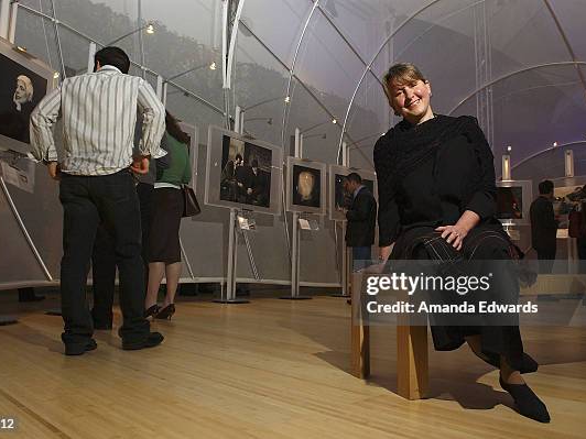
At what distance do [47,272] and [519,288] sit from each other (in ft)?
18.2

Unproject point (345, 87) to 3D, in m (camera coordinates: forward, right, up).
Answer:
(11.66, 1.33, 3.37)

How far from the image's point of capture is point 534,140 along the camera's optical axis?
14.1 metres

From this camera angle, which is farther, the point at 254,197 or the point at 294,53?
the point at 294,53

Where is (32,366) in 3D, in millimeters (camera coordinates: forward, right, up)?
(2539, -1447, -820)

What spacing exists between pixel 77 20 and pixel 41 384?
5.87 meters

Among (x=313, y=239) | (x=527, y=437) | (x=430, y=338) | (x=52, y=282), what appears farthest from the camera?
(x=313, y=239)

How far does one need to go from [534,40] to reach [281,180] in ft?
31.8

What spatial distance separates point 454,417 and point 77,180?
2.58m

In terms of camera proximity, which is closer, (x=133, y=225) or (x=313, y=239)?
(x=133, y=225)

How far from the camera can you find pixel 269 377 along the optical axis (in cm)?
240

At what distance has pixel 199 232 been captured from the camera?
314 inches

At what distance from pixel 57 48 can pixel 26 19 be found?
1.60ft

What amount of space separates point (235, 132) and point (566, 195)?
8.89 meters

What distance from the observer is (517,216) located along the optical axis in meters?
12.1

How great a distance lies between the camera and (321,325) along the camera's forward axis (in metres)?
4.79

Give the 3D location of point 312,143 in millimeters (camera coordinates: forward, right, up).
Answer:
(10766, 454, 1791)

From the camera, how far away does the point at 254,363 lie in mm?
2766

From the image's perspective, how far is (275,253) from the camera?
941cm

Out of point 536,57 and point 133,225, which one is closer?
point 133,225

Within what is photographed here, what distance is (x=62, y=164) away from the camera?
3.09 meters

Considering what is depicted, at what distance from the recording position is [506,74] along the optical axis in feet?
45.5

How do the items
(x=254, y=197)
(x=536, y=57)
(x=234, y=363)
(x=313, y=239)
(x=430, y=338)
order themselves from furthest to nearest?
(x=536, y=57)
(x=313, y=239)
(x=254, y=197)
(x=430, y=338)
(x=234, y=363)
